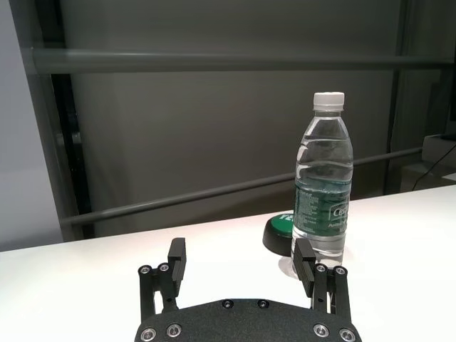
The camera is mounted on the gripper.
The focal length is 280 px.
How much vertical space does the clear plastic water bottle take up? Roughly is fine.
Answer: approx. 22 cm
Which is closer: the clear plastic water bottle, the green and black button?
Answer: the clear plastic water bottle
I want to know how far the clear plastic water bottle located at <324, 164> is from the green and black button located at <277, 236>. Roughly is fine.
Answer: approx. 15 cm
